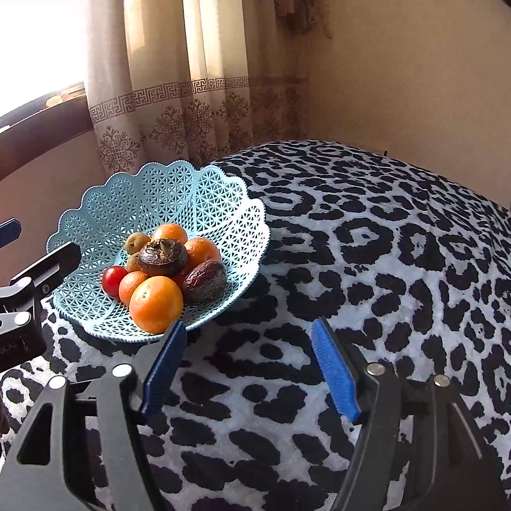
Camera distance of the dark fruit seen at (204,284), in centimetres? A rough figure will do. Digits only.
18
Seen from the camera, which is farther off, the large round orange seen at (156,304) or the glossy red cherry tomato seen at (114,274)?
glossy red cherry tomato
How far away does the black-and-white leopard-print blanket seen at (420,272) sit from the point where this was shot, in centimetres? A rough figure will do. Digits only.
21
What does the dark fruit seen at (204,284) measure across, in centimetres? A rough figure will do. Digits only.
3
